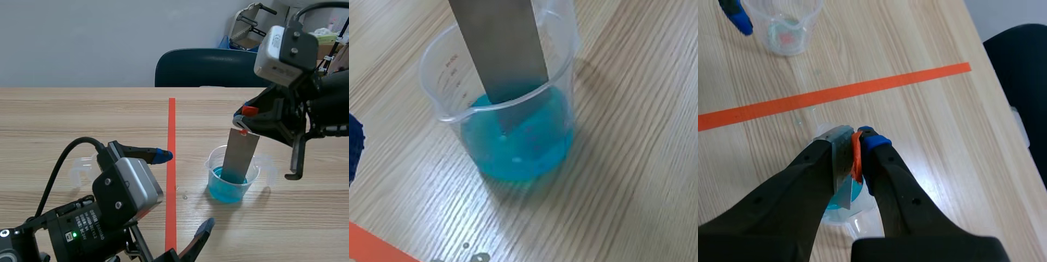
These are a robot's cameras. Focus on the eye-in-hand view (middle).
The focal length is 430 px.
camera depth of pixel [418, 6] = 47.3cm
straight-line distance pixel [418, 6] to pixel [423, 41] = 7.1cm
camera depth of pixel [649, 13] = 37.9cm
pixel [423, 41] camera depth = 42.5cm
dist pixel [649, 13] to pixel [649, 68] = 7.2cm
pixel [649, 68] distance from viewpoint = 33.6cm
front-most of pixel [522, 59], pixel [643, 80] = Pixel [522, 59]
